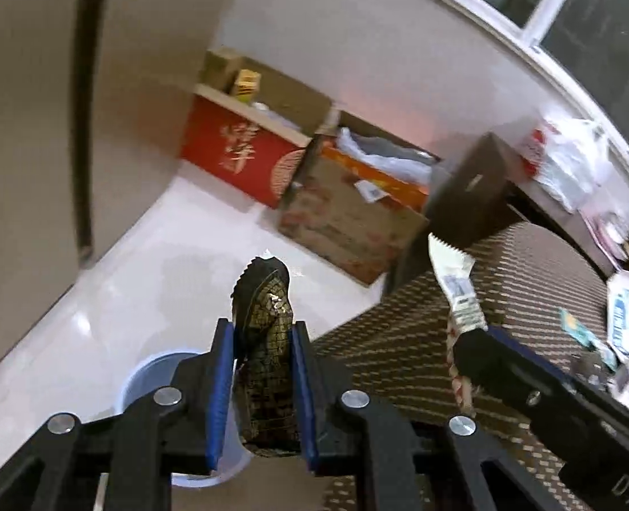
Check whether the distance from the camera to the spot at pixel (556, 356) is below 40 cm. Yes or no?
yes
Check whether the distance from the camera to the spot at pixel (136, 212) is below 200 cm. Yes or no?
yes
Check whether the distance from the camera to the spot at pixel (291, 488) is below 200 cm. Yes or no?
yes
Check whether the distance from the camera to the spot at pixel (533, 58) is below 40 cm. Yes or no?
no
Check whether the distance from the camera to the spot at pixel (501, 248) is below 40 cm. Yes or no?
yes
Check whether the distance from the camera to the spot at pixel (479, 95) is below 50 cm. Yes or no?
no
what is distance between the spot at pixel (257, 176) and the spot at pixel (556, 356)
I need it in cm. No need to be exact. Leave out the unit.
108
